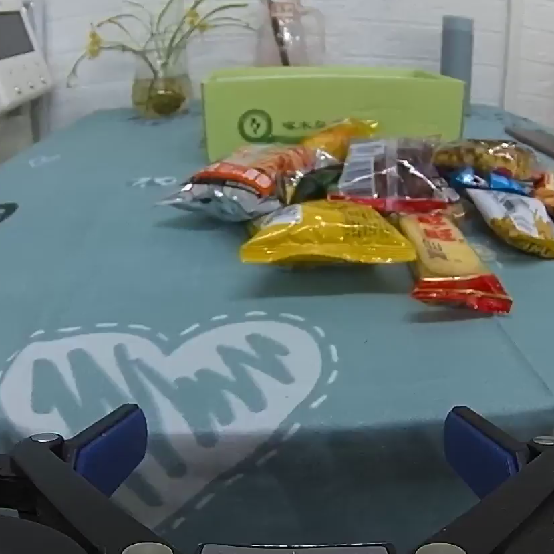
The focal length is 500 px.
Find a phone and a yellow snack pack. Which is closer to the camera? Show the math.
Phone: pixel (543, 141), depth ≈ 63.2 cm
Yellow snack pack: pixel (321, 228), depth ≈ 27.0 cm
Depths: 27.0 < 63.2
Closer to the camera: yellow snack pack
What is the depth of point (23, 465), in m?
0.08
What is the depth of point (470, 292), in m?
0.26
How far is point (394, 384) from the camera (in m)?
0.21
